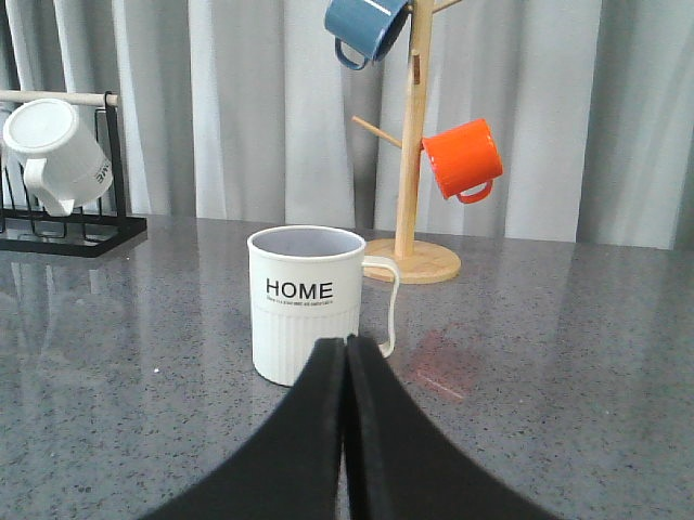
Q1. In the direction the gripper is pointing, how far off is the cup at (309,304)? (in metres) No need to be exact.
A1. About 0.22 metres.

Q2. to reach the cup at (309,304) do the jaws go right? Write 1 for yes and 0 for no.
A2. 0

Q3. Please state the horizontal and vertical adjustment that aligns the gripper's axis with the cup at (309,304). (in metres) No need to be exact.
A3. 0.03 metres left, 0.09 metres down.

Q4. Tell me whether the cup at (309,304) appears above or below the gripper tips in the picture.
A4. Above.

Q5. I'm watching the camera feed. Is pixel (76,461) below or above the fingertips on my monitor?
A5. Below.

